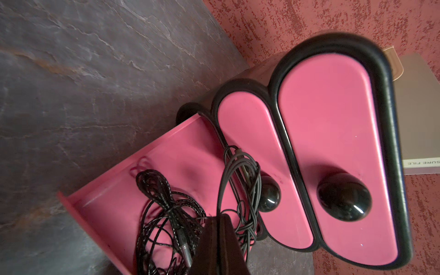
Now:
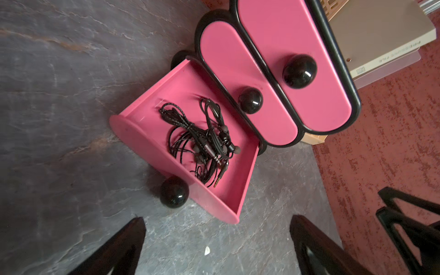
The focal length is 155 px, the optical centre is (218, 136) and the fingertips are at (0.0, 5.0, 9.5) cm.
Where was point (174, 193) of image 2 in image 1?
out of view
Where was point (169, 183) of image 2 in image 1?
out of view
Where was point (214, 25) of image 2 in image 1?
[243, 95]
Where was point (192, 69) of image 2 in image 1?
[202, 125]
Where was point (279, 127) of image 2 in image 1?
[291, 228]
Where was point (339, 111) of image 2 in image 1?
[380, 251]
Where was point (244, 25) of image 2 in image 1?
[282, 112]
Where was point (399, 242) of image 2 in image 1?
out of view
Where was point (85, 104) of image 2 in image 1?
[36, 152]
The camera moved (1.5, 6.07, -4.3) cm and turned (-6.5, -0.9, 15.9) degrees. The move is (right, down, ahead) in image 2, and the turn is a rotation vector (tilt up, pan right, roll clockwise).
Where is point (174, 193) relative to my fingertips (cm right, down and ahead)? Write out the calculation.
In image 1: out of view, so can't triangulate
Estimated depth ≈ 15.3 cm
Right of the camera ≈ -4.3 cm
Down from the camera ≈ 5.3 cm
Offset = (right, down, depth) - fingertips = (-4.3, 5.3, 15.3) - (0.0, 5.0, 9.5) = (-4.3, 0.3, 5.8) cm
Between the fingers? no
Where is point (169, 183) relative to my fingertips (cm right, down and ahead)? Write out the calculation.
In image 1: out of view, so can't triangulate
Estimated depth ≈ 15.7 cm
Right of the camera ≈ -4.9 cm
Down from the camera ≈ 4.5 cm
Offset = (right, down, depth) - fingertips = (-4.9, 4.5, 15.7) - (0.0, 5.0, 9.5) = (-4.9, -0.5, 6.2) cm
Between the fingers? no
